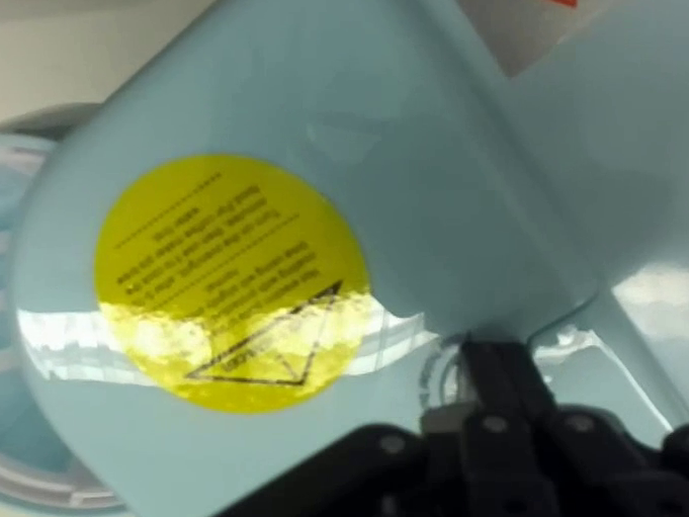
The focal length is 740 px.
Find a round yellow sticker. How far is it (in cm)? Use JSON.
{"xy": [234, 288], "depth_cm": 17.5}
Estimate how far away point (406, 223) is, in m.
0.165
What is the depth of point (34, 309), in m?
0.184
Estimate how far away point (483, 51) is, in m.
0.151
